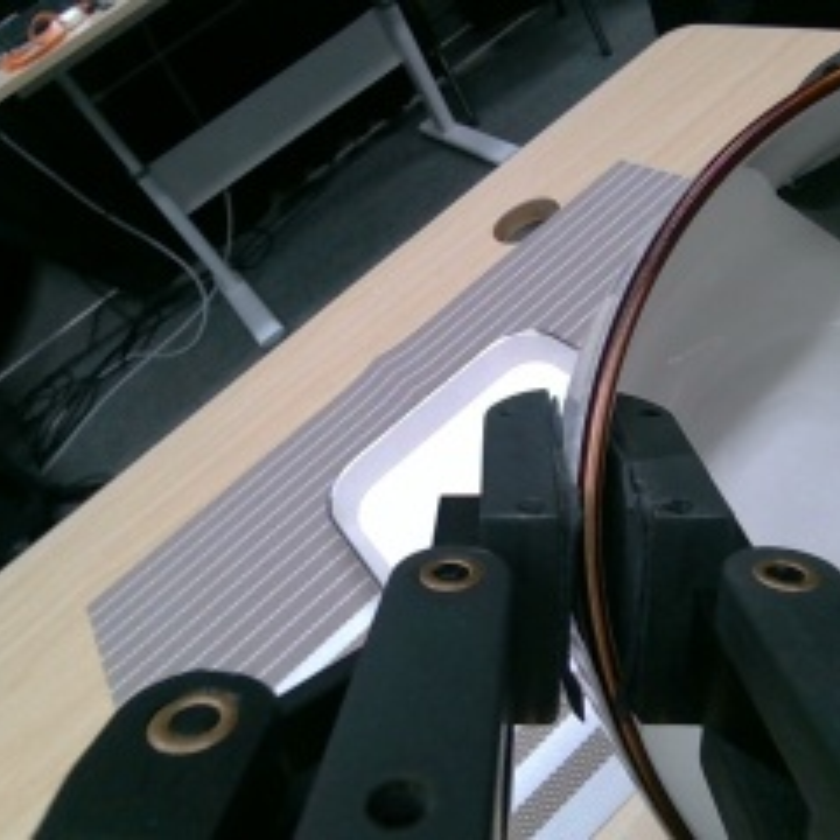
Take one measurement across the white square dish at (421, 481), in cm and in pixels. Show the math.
Physical size ≈ 15.0 cm
Opposite edges: (352, 540), (552, 339)
Size in the image = √((552 - 352)² + (540 - 339)²) = 284 px
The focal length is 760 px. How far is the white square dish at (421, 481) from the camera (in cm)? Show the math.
Distance from the camera = focal length · physical size / size in the image = 760 · 15.0 / 284 = 40.1 cm
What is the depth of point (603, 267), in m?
0.462
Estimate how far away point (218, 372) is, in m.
1.836
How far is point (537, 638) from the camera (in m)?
0.075
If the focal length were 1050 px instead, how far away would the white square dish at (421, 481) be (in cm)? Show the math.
Distance from the camera = focal length · physical size / size in the image = 1050 · 15.0 / 284 = 55.5 cm
